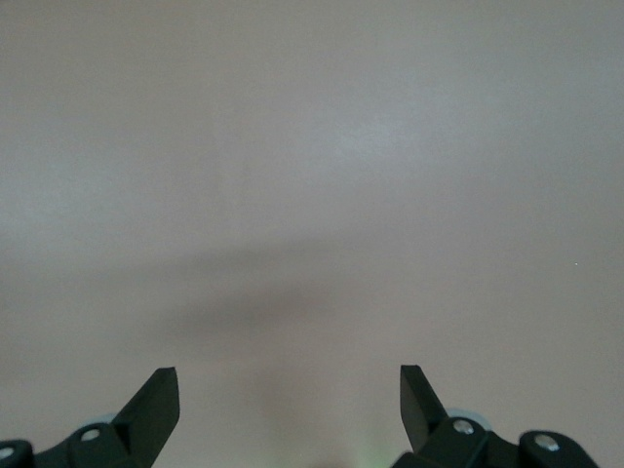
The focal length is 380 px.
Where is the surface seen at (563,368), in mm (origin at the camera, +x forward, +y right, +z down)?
(657, 437, 233)

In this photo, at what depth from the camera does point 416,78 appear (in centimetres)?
59.5

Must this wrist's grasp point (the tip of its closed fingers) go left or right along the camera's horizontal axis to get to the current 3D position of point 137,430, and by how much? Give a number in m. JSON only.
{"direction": "left", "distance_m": 0.045}

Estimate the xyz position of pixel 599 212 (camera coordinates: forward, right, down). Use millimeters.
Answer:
(614, 468, -39)

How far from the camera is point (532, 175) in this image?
0.610 meters

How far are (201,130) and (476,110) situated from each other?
0.446 meters

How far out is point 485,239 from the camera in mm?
629

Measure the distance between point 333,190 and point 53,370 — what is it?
61.4 cm

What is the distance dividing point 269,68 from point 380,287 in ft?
1.325

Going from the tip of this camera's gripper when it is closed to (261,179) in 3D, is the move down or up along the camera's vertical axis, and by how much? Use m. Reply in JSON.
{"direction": "up", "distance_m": 0.152}

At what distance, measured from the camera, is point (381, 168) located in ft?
2.029

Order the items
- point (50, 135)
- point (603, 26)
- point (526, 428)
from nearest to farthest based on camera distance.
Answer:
point (603, 26)
point (50, 135)
point (526, 428)

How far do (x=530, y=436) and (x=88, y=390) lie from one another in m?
0.803

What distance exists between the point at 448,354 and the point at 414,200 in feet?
0.915

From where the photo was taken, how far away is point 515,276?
2.086 ft

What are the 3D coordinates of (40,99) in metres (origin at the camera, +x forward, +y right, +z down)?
(0.623, -0.457, -0.226)

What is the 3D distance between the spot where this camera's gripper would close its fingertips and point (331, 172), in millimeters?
489

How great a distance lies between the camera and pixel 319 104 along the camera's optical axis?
60.7 centimetres

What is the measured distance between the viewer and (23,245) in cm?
66.0

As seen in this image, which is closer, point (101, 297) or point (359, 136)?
point (359, 136)

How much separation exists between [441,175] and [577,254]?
26.8 centimetres

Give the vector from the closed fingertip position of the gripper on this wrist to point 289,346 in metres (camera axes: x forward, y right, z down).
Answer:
(0.507, -0.034, 0.138)

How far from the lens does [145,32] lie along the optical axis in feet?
1.972

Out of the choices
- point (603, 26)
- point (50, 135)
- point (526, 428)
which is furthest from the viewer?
point (526, 428)

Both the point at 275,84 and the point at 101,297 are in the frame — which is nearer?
the point at 275,84

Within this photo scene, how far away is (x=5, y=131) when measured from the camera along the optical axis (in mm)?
633
